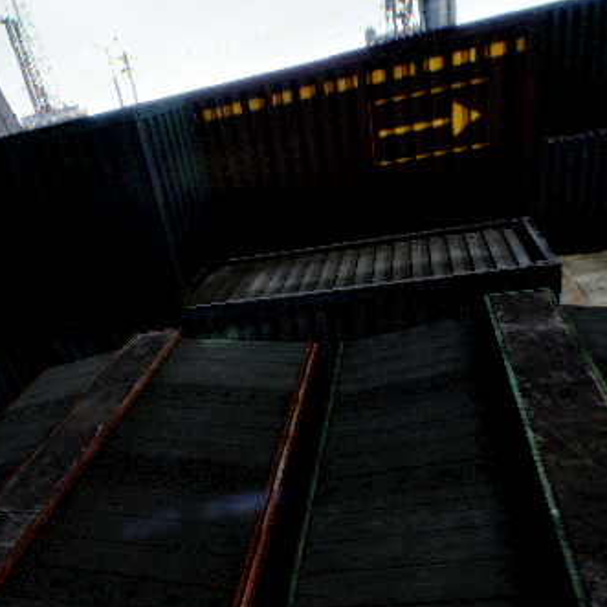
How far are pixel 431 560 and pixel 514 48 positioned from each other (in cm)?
905

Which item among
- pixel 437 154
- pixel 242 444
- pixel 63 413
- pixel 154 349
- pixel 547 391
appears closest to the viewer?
pixel 547 391

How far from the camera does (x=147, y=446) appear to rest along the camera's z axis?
4483mm

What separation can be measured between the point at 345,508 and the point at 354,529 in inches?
8.3

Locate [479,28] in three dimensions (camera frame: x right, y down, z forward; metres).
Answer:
(2.56, -4.01, 10.08)

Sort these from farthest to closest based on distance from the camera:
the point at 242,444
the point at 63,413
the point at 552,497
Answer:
the point at 63,413
the point at 242,444
the point at 552,497

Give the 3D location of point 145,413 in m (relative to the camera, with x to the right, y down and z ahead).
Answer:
(-1.39, 0.97, 4.95)

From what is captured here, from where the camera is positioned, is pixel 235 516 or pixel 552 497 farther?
pixel 235 516

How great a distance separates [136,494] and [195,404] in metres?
1.26

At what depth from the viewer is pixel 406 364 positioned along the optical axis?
5.25 m

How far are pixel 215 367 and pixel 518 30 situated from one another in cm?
745

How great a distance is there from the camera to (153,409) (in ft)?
16.4

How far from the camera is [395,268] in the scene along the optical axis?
9932 mm

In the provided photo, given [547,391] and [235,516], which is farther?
[547,391]

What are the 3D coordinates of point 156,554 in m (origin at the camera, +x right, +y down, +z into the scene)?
(-0.92, 1.57, 3.39)

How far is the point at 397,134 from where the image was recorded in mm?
10755

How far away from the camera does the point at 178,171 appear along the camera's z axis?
9.96 metres

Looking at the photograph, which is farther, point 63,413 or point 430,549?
point 63,413

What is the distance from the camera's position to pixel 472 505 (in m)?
3.37

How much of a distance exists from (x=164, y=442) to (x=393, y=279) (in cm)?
570

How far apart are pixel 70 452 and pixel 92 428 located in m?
0.33

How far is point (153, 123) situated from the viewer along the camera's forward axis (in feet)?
30.0

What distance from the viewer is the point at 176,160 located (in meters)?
9.93
